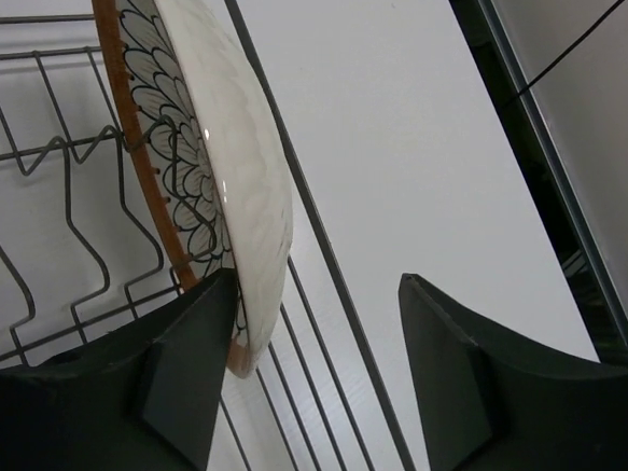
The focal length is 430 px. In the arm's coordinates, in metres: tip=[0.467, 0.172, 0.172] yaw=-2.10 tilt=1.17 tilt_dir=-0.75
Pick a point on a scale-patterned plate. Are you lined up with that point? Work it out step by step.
Scale-patterned plate: pixel (243, 202)
Spot straight below the gripper: (201, 312)
Error right in the picture ≈ -0.033 m (measured parallel to the ground, though from here the point appears right of the landing spot)
Error up in the picture ≈ 0.020 m
Picture right, in the arm's axes = (cos(yaw), sin(yaw)) = (cos(-2.10), sin(-2.10)) = (-0.505, -0.863)
Picture up, in the arm's axes = (-sin(yaw), cos(yaw)) = (0.863, -0.505)
Move = error right × picture right + error up × picture up = -0.033 × (-0.505, -0.863) + 0.020 × (0.863, -0.505) = (0.034, 0.018) m
Goal = tip + move = (0.467, 0.172) + (0.034, 0.018) = (0.501, 0.190) m
Length of the move = √(0.034² + 0.018²) = 0.038 m
Lined up (within 0.02 m)? 0.038 ≥ 0.02, so no
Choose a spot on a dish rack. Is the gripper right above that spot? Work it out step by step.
Dish rack: pixel (67, 153)
Spot straight below the gripper: (201, 312)
Error right in the picture ≈ -0.098 m
Error up in the picture ≈ 0.102 m
Picture right, in the arm's axes = (cos(yaw), sin(yaw)) = (cos(-2.10), sin(-2.10)) = (-0.505, -0.863)
Picture up, in the arm's axes = (-sin(yaw), cos(yaw)) = (0.863, -0.505)
Move = error right × picture right + error up × picture up = -0.098 × (-0.505, -0.863) + 0.102 × (0.863, -0.505) = (0.138, 0.033) m
Goal = tip + move = (0.467, 0.172) + (0.138, 0.033) = (0.605, 0.205) m
Length of the move = √(0.138² + 0.033²) = 0.142 m
Lined up (within 0.02 m)? 0.142 ≥ 0.02, so no
